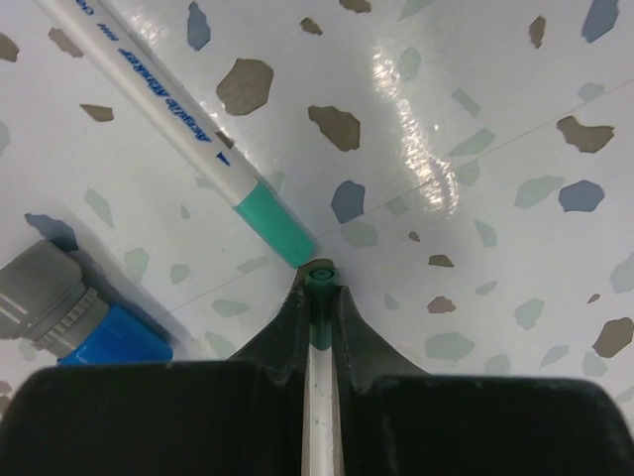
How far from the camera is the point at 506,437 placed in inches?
1.18

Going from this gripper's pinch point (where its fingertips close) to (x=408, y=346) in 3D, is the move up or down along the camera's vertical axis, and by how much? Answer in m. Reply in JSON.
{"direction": "down", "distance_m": 0.026}

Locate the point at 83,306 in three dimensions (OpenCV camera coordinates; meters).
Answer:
(-0.083, 0.022, 0.133)

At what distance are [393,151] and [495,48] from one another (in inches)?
1.64

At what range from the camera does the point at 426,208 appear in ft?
0.451

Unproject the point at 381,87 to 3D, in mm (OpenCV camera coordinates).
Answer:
(18, -48, 119)

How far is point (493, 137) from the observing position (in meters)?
0.126

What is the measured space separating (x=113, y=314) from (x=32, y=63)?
8.4 cm

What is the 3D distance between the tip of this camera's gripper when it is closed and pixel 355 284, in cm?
1.3

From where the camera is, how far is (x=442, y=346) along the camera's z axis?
0.544 feet

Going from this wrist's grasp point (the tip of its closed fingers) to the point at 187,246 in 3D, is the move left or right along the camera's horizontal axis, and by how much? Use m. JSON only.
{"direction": "left", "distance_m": 0.049}

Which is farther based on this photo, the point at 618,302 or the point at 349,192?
the point at 618,302

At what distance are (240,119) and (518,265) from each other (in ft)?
0.374

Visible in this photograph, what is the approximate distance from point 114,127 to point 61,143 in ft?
0.063

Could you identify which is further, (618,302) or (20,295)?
(618,302)

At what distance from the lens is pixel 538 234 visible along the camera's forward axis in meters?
0.142

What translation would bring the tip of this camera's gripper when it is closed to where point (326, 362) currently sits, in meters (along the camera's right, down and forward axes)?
(0.002, 0.032, 0.015)

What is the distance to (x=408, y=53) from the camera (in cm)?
11.5

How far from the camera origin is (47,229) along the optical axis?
0.141 meters

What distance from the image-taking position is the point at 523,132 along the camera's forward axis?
12.5cm

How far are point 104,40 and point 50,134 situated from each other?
1.48 inches

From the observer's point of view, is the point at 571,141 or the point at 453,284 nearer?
the point at 571,141

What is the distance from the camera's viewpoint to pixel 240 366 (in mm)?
37

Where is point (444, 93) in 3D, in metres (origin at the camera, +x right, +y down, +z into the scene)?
(0.037, -0.047, 0.120)

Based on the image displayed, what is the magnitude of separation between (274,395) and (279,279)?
106 millimetres
